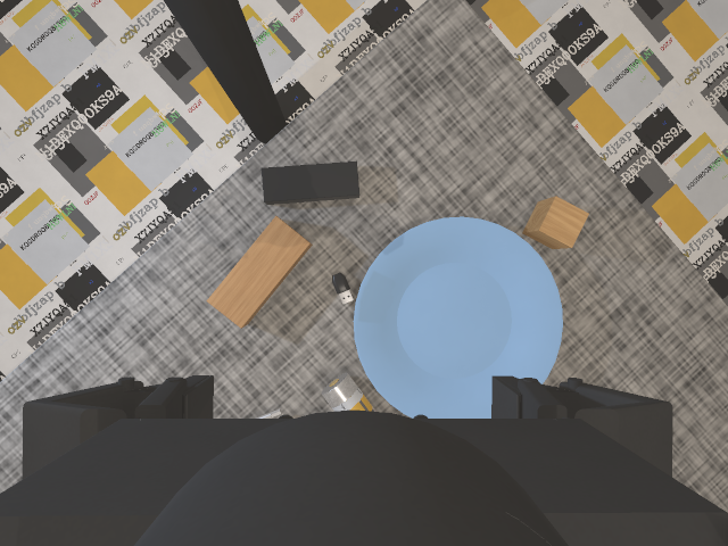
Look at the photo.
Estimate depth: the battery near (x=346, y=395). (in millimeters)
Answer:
Close to 402 millimeters.
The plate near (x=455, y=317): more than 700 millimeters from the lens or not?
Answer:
no
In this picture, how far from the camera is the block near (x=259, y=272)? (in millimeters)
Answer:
399 millimeters.
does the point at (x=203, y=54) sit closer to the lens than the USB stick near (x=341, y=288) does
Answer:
no
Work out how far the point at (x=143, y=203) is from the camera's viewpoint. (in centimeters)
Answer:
Approximately 107.0 centimeters.
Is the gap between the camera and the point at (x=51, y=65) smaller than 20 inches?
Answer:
no
